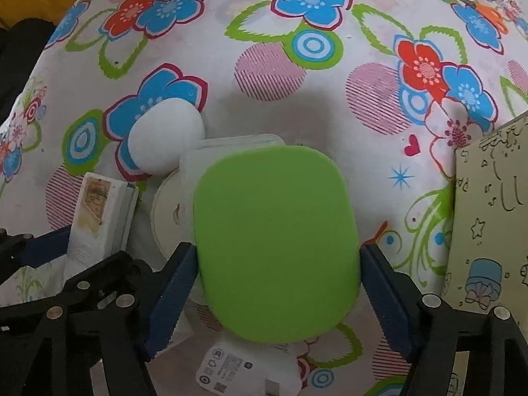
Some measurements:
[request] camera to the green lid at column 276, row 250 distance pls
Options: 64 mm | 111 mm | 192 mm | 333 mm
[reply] 111 mm
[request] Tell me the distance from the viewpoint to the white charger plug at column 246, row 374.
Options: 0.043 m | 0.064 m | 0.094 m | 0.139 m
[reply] 0.094 m
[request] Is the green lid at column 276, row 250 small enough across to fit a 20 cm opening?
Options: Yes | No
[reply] Yes
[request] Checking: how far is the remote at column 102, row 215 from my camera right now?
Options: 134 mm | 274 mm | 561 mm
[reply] 134 mm
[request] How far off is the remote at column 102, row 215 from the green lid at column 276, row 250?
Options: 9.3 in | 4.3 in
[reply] 4.3 in
